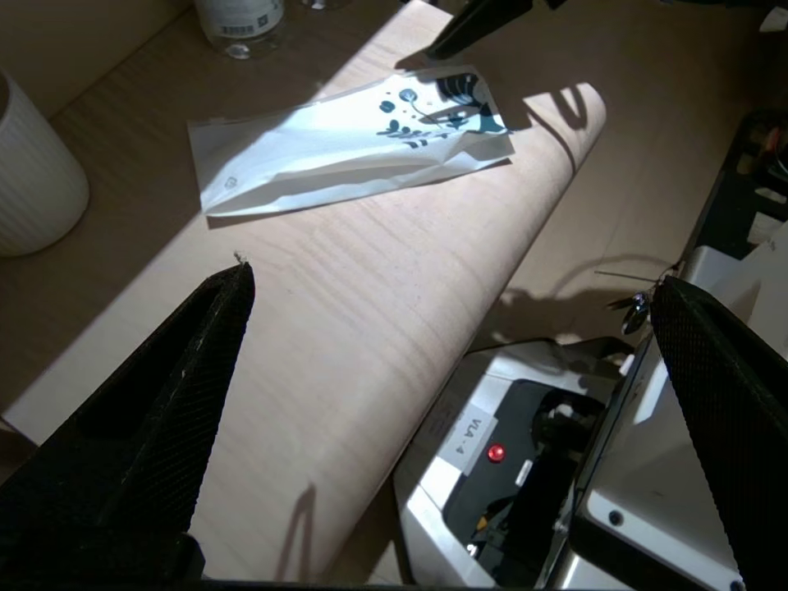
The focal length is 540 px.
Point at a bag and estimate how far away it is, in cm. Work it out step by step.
Location: (354, 144)
Edge pixels: (197, 173), (498, 110)
Apparent size = sqrt((498 - 197)^2 + (173 - 110)^2) = 308 px
True size: about 24.5 cm
Distance = focal length * true size / apparent size = 540 * 24.5 / 308 = 43.0 cm
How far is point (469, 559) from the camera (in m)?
0.742
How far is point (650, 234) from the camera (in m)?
1.261
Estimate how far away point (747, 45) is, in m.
1.510
